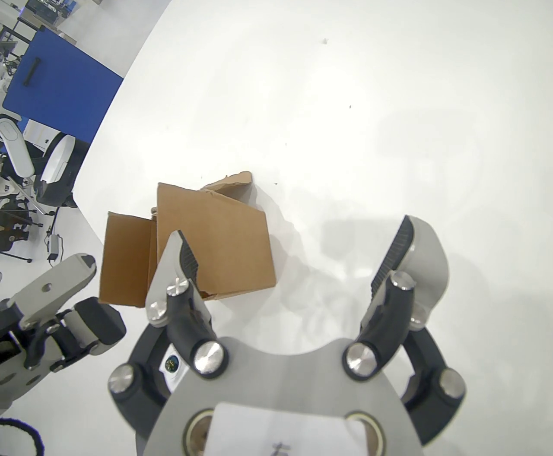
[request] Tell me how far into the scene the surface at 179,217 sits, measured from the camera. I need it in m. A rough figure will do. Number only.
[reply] 0.14
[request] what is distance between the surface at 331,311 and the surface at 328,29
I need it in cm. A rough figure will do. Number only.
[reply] 33
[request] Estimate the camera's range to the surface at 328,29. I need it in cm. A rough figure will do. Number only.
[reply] 25
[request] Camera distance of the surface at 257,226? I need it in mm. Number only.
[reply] 212
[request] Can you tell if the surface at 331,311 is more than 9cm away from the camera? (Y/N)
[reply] Y
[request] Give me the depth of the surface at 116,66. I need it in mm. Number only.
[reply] 2351
